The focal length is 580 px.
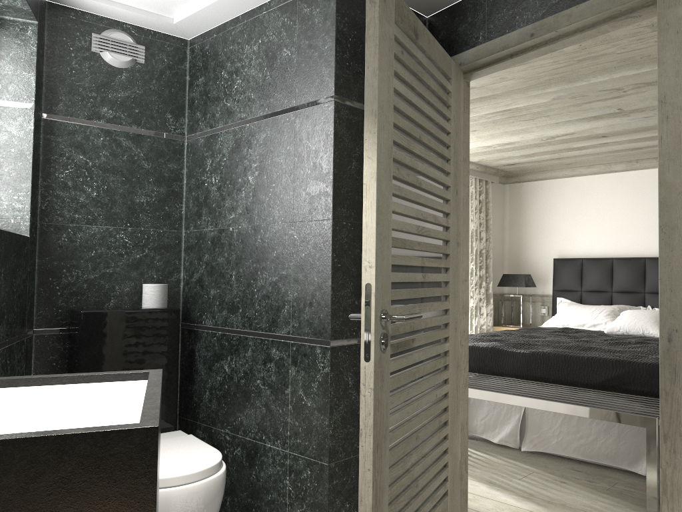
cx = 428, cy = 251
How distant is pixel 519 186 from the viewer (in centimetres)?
815

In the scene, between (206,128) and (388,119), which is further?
(206,128)

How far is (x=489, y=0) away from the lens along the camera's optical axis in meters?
2.85

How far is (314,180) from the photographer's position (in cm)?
274

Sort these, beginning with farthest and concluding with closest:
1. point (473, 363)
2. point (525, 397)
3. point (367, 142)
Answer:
1. point (473, 363)
2. point (525, 397)
3. point (367, 142)

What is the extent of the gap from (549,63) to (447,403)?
92.8 inches

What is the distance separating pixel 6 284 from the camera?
2.48m

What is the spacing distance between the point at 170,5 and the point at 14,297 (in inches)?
67.1

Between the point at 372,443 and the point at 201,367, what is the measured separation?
1.74 metres

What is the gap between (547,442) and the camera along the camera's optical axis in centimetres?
448

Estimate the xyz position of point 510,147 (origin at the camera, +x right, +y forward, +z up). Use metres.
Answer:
(0.90, 6.34, 1.14)

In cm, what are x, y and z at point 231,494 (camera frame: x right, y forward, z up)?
(-104, 308, -128)

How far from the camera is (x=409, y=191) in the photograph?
7.55 feet

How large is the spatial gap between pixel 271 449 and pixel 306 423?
317 millimetres

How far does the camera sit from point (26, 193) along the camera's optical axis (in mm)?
2853

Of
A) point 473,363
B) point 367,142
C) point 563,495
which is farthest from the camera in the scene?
point 473,363

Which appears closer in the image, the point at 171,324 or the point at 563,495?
the point at 171,324

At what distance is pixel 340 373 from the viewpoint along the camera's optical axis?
8.77 ft

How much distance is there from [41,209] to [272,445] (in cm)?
171

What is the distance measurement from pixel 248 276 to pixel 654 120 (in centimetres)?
389

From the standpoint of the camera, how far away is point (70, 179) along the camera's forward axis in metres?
3.12

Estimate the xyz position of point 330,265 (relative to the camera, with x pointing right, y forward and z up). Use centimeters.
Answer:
(-44, 265, -6)

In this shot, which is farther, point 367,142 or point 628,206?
point 628,206
